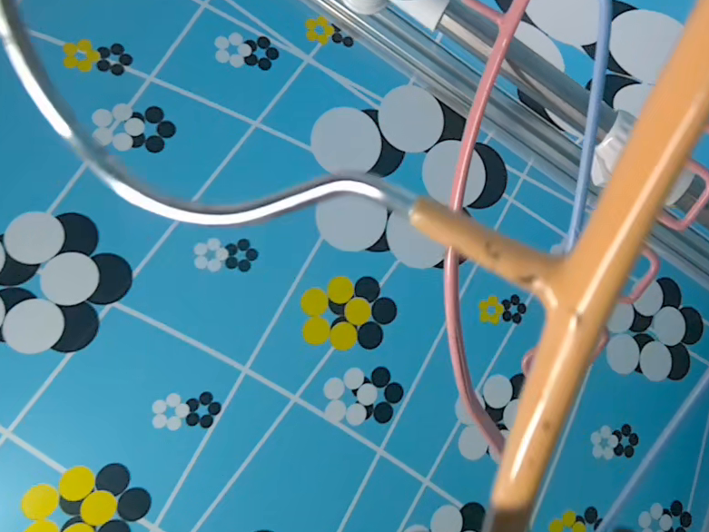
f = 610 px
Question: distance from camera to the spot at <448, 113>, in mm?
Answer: 737 millimeters

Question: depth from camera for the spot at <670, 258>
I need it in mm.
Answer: 733 millimeters

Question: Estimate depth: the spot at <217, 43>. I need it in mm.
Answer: 719 millimeters

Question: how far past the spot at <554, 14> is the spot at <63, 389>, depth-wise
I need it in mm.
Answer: 120 millimeters

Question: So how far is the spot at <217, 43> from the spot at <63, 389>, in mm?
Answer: 364 millimeters

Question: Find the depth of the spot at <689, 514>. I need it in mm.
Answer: 702 millimeters

